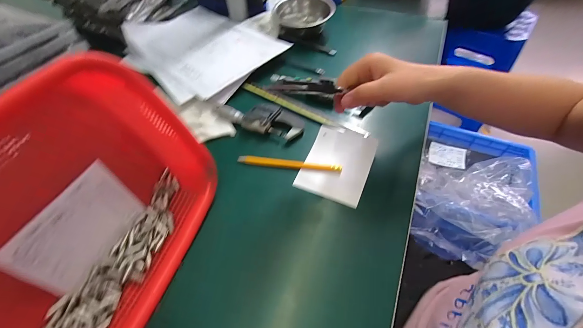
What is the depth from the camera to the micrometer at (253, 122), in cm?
43.0
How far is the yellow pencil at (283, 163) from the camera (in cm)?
37.7
